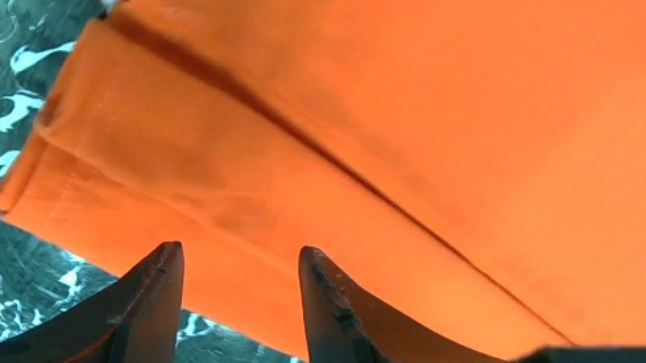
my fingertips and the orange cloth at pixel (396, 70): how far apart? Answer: The orange cloth at pixel (396, 70) is located 8.4 cm from the end effector's fingertips.
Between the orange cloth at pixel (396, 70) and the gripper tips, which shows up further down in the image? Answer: In the image, the gripper tips appear further down.
